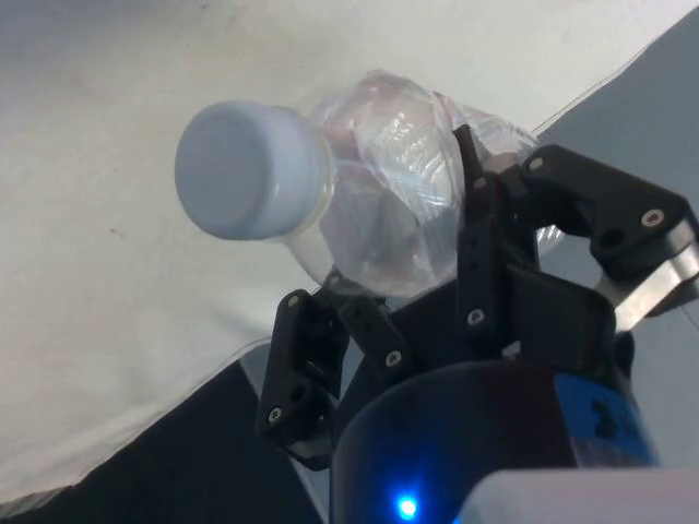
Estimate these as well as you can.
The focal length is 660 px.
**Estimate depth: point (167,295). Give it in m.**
Maybe 0.514 m.

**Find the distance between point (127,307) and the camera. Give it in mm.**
Estimated at 494 mm.

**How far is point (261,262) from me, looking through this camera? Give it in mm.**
About 556 mm from the camera.

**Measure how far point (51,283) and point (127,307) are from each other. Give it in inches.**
Best guess: 3.5 in.

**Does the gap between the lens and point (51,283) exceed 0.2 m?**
Yes

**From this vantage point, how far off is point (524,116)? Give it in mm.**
I'd estimate 587 mm.

